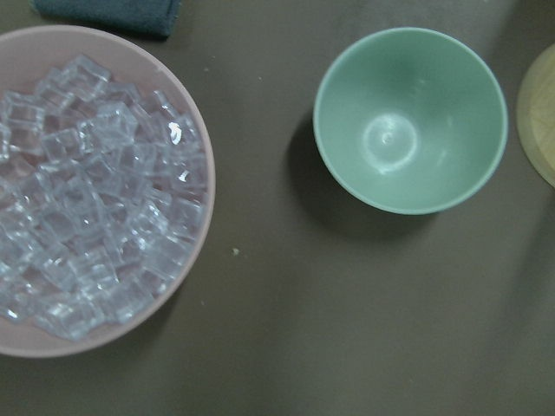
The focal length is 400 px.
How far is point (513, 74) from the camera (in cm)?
34.1
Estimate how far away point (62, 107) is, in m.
0.284
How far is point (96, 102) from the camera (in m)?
0.282
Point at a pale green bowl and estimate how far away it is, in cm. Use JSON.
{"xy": [411, 108], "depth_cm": 33.0}
